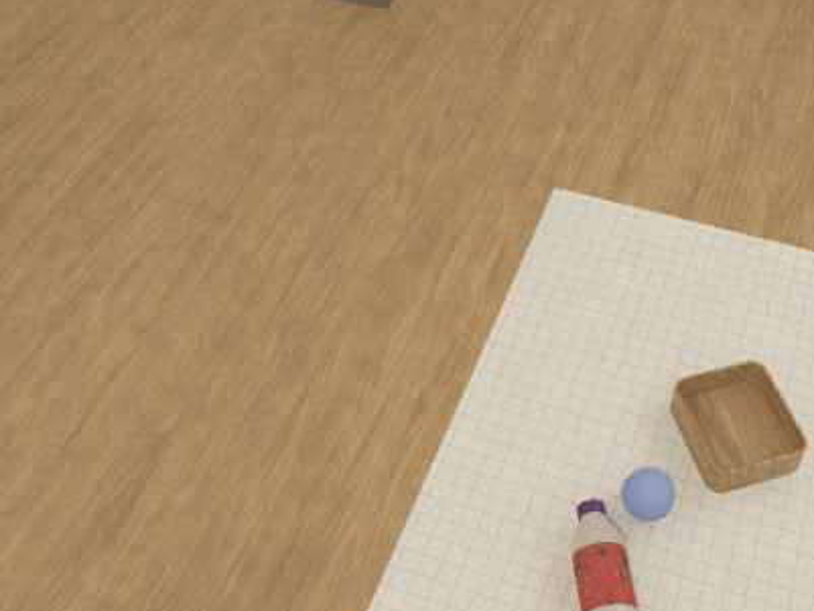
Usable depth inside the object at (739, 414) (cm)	4 cm
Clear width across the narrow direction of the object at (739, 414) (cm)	11 cm
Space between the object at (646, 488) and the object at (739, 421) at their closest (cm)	5 cm
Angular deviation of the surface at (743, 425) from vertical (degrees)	90 deg
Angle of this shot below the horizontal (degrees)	51 deg
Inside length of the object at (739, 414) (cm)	12 cm
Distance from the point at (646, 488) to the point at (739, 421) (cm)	18 cm
